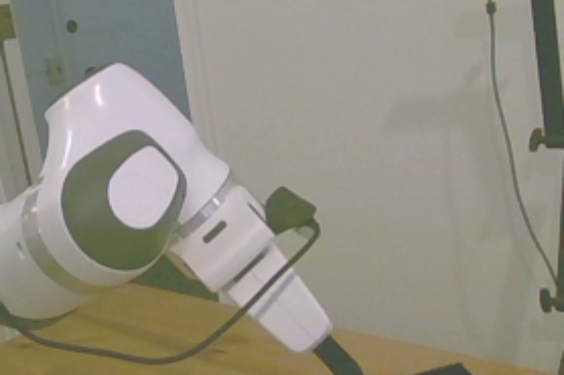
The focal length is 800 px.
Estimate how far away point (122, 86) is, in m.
0.591
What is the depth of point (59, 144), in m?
0.562
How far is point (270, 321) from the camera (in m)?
0.578
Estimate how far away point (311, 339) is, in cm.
58.5
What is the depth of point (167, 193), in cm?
55.6
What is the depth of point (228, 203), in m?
0.617
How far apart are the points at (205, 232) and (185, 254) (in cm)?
2.3
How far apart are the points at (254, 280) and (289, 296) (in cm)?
2.8
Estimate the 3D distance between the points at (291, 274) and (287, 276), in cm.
0.3
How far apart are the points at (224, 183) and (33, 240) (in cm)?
15.8
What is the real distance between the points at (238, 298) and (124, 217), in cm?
10.9
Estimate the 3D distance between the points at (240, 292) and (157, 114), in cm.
14.8
